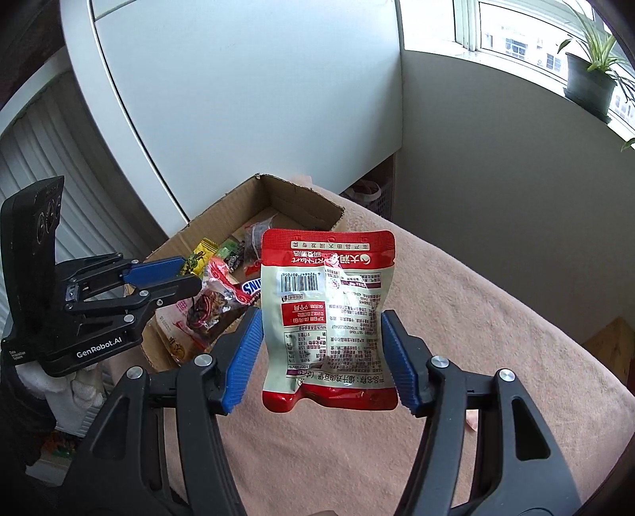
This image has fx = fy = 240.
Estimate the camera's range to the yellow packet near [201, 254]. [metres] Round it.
0.18 m

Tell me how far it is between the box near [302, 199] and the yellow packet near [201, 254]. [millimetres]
163 mm

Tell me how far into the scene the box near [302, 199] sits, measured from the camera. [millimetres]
311 mm

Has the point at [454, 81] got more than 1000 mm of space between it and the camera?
no

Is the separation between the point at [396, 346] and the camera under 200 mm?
yes

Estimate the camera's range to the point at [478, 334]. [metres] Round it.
0.21 m

